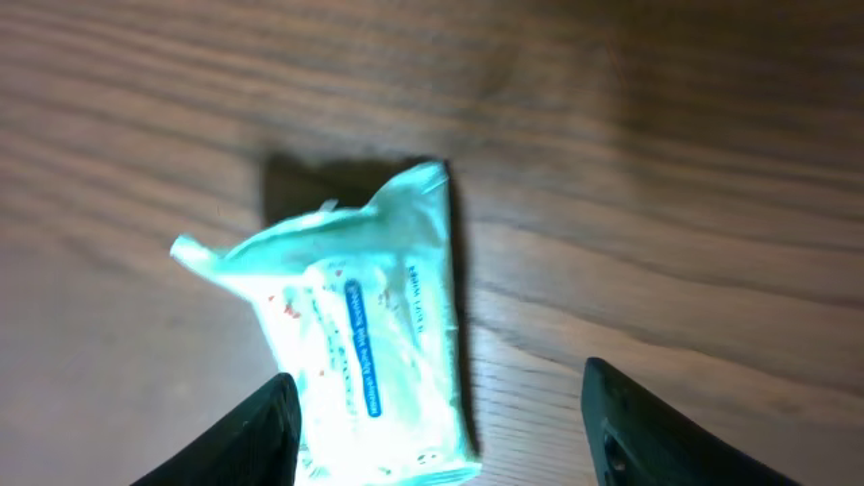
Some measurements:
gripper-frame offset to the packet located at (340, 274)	left 2.6 centimeters, up 0.9 centimeters and forward 4.1 centimeters
